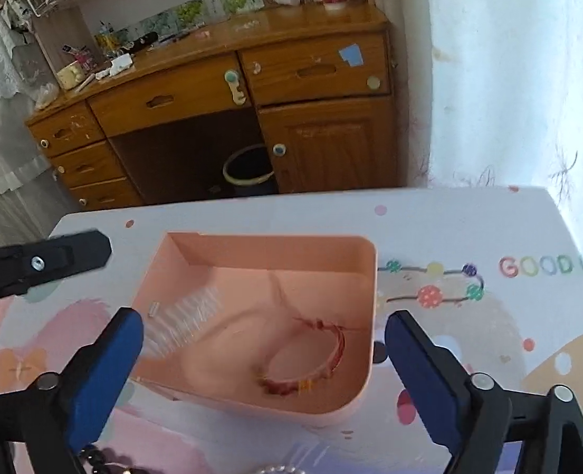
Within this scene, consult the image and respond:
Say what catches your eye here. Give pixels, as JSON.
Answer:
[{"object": "pink tray", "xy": [366, 288]}, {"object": "red bracelet", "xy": [303, 367]}]

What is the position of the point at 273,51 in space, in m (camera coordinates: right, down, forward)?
(-0.033, -0.416, 0.643)

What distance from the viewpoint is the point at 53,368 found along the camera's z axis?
0.25 meters

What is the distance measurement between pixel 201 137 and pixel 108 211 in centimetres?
96.2

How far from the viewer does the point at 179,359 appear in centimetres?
23.8

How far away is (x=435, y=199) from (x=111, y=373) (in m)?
0.31

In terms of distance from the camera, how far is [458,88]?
0.34m

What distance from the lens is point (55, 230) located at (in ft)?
1.33

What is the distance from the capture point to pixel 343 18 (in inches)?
24.58

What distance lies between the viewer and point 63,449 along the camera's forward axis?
0.04 meters

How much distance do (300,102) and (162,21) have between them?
823 mm

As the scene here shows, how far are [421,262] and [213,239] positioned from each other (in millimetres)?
175

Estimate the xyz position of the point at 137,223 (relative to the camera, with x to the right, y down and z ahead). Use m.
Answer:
(-0.191, -0.017, 0.371)

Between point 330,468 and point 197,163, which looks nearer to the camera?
point 330,468

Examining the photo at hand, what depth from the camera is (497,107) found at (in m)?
0.33

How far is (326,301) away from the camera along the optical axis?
0.823ft

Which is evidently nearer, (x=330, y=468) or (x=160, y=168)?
(x=330, y=468)

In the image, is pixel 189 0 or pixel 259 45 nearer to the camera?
pixel 259 45
